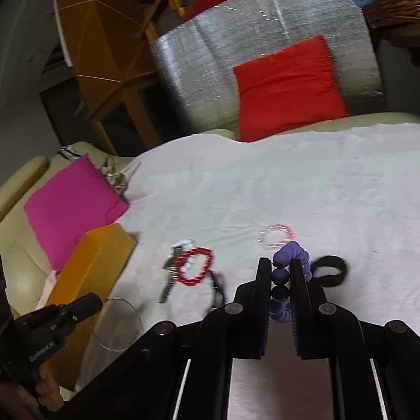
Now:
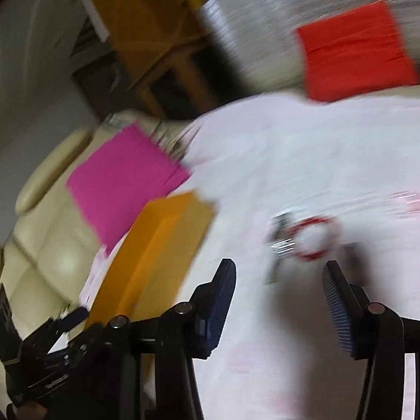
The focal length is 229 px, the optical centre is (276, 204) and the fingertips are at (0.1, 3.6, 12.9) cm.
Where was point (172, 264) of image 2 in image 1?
[95, 286]
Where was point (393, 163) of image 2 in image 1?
[279, 198]
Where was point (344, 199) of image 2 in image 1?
[225, 233]
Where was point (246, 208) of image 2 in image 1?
[158, 240]
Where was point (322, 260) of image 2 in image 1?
[196, 287]
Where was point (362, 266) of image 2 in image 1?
[222, 293]
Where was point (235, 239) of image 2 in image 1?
[145, 265]
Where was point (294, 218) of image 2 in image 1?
[182, 250]
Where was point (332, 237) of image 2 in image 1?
[205, 267]
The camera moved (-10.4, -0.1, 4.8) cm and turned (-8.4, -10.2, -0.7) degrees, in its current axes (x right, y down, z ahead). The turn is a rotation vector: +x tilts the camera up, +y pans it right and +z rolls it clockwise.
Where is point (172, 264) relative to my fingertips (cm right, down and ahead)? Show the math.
Match in image 1: (95, 286)
Lens distortion: too large to triangulate
Depth by eye ≈ 32.4 cm
Right of the camera ≈ -16.2 cm
Down from the camera ≈ 9.4 cm
From the fingertips = (right, down, depth) - fingertips = (-16.2, 9.4, 32.4) - (0.1, 3.6, 12.9) = (-16.3, 5.8, 19.5) cm
Between the fingers? no
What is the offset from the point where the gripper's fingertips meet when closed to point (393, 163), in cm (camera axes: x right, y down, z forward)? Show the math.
Match in image 1: (279, 198)
Lens distortion: too large to triangulate
Depth by eye ≈ 30.7 cm
Right of the camera ≈ 17.6 cm
Down from the camera ≈ -6.1 cm
From the fingertips = (right, down, depth) - fingertips = (17.6, -6.1, 30.7) - (0.1, 3.6, 12.9) = (17.5, -9.7, 17.8) cm
Between the fingers? no
